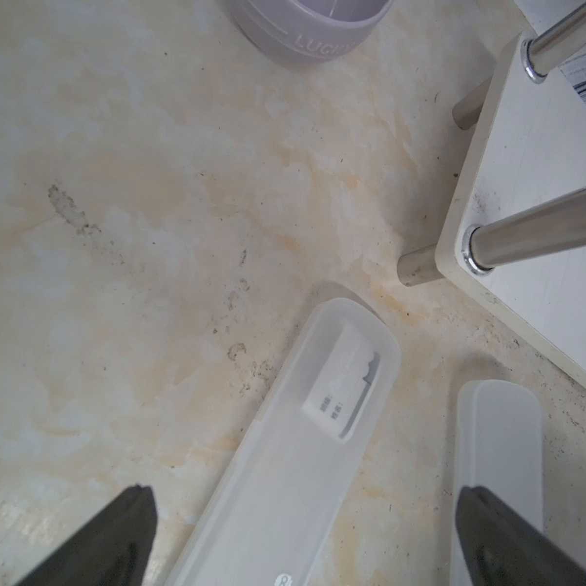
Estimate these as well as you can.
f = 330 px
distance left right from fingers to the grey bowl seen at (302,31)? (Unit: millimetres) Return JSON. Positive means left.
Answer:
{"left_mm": -3}
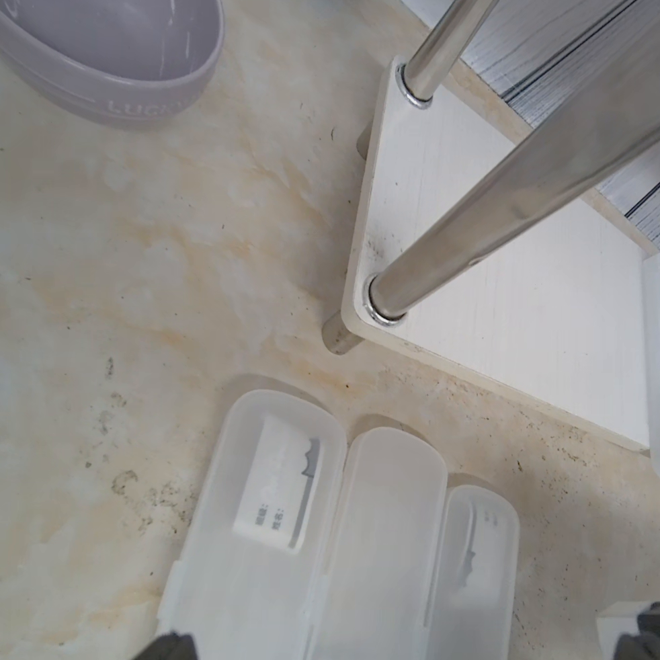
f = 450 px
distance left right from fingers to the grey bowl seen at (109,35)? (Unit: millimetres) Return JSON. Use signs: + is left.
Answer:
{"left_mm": 157}
